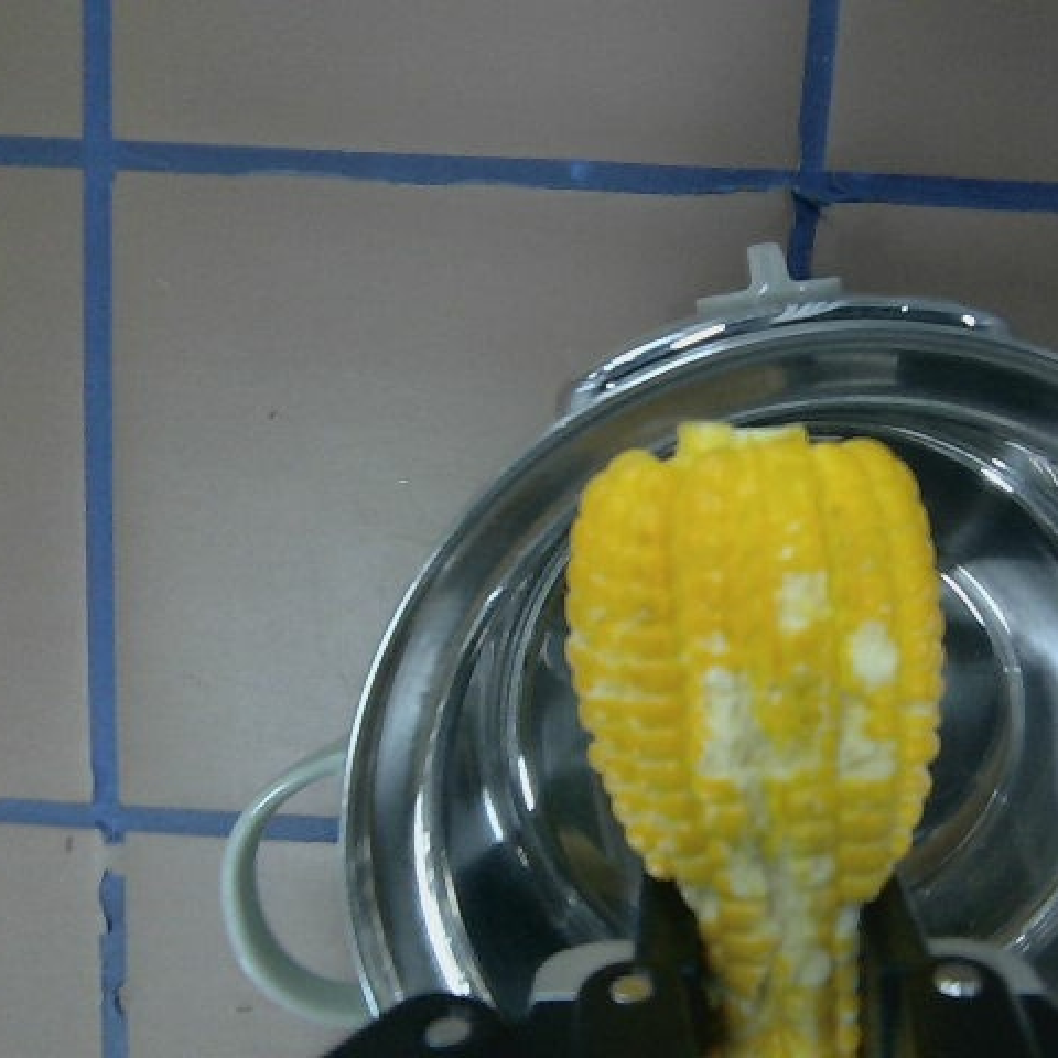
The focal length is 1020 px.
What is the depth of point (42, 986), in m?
0.393
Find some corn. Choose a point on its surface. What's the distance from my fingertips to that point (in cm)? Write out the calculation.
Where the fingertips would meet: at (761, 899), depth ≈ 16.0 cm
Corn: at (752, 605), depth ≈ 12.3 cm
Forward = object depth − fingertip depth = 12.3 − 16.0 = -3.7 cm
Right of the fingertips ≈ -0.4 cm
Down from the fingertips ≈ -4.9 cm
Straight-line distance = √(forward² + right² + down²) = √((-3.7)² + (-0.4)² + (-4.9)²) = 6.2 cm
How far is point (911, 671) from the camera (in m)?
0.127
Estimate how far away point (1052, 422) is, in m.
0.236
